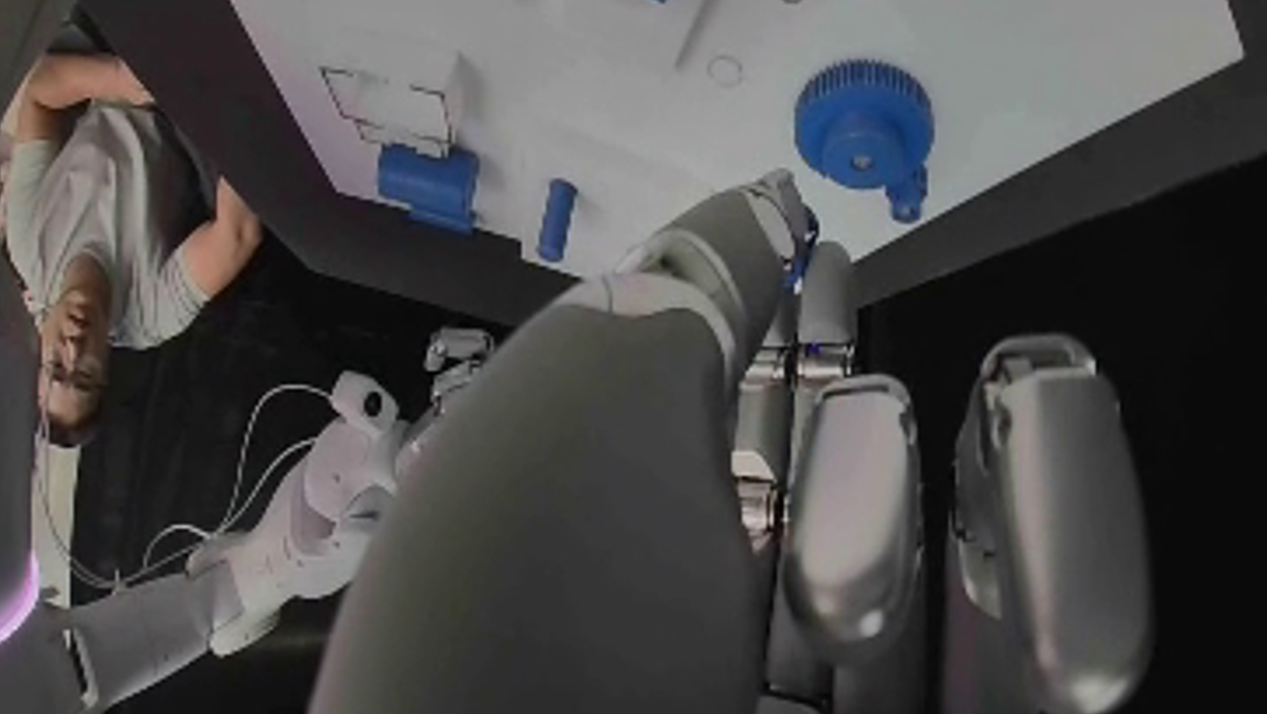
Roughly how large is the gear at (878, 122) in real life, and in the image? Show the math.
Actual size ≈ 4.8 cm
Edge pixels: (843, 185), (905, 76)
Apparent size = √((905 − 843)² + (185 − 76)²) = 125 px
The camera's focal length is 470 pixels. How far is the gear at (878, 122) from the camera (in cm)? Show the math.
Distance from the camera = focal length × actual size ÷ apparent size = 470 × 4.8 ÷ 125 = 18.0 cm
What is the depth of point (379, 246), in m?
0.427
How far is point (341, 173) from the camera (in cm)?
28.7
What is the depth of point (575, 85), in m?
0.200
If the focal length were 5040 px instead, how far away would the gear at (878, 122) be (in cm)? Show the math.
Distance from the camera = focal length × actual size ÷ apparent size = 5040 × 4.8 ÷ 125 = 193.5 cm
